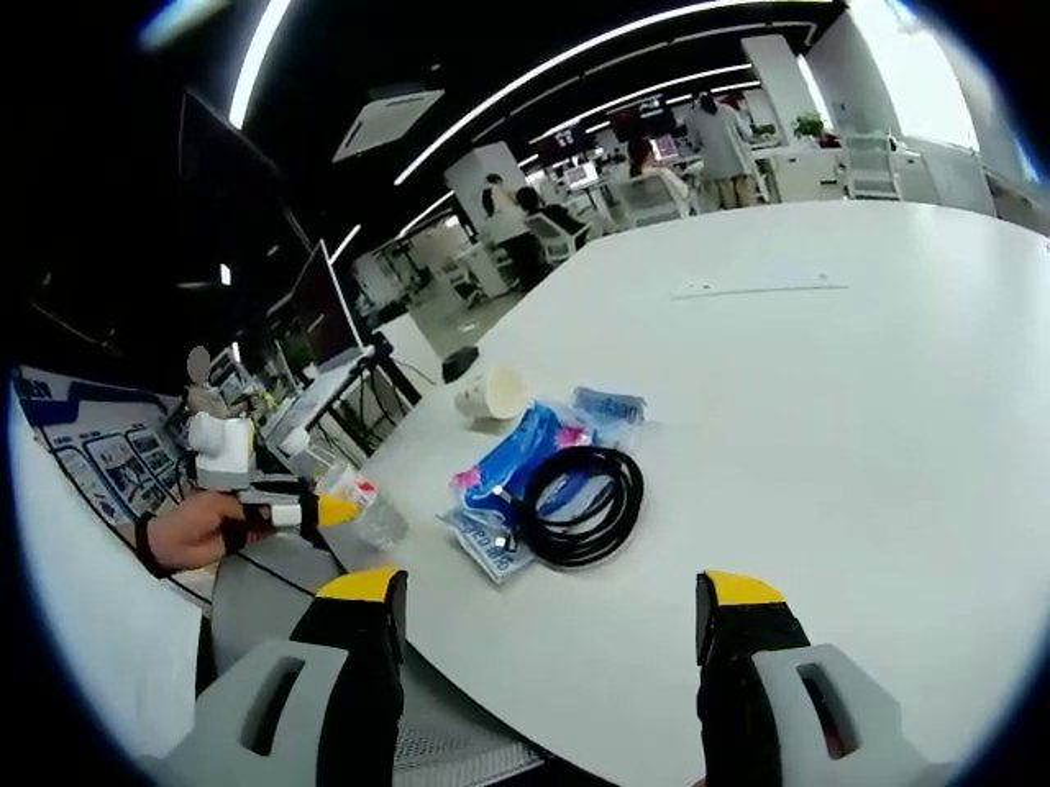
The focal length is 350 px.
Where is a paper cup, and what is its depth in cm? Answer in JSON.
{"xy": [494, 394], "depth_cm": 44.0}
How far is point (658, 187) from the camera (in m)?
2.058
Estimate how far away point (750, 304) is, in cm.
40.2
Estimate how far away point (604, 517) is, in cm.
26.4
